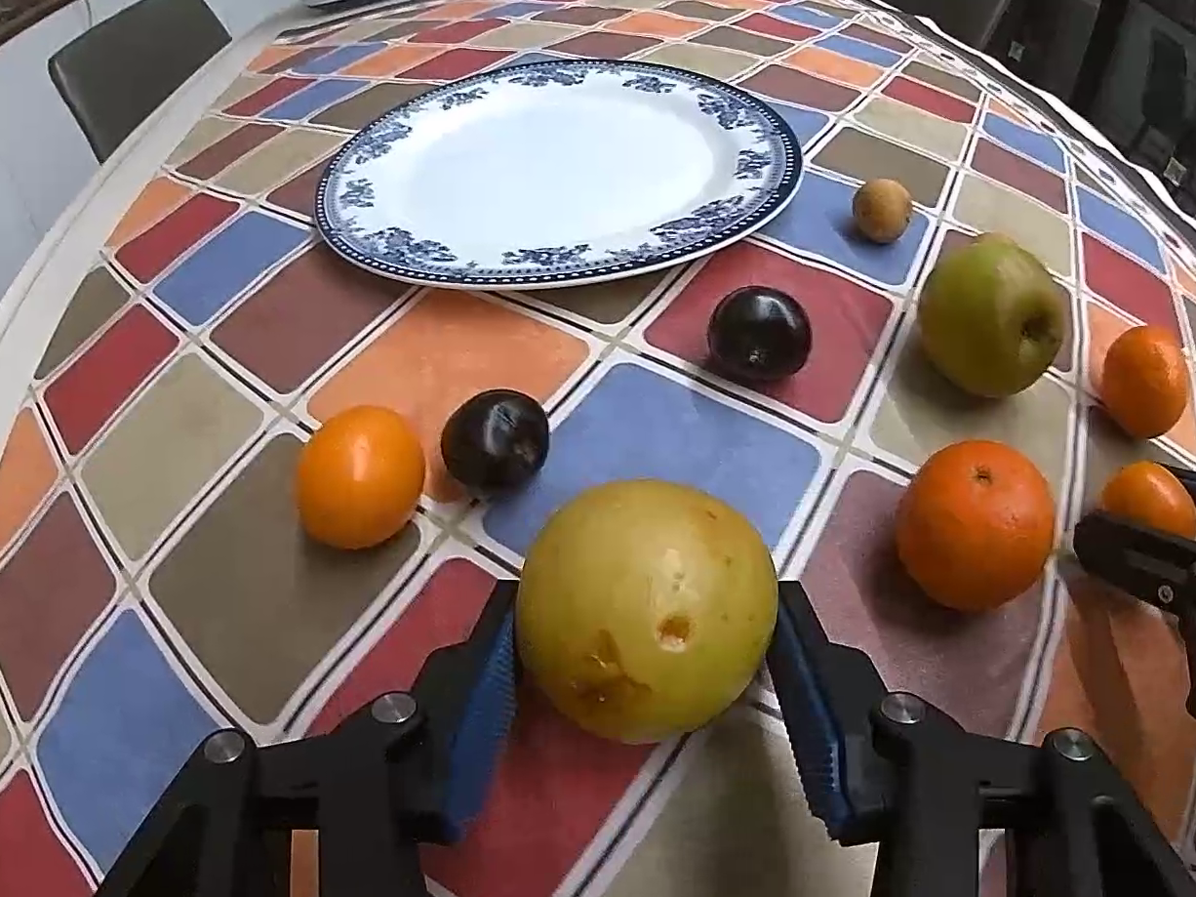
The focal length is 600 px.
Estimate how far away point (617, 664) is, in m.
0.08
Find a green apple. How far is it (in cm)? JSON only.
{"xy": [992, 309], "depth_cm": 14.7}
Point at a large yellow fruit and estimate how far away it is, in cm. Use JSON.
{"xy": [645, 588], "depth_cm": 8.9}
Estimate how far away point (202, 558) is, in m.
0.14
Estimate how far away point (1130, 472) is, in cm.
13.1
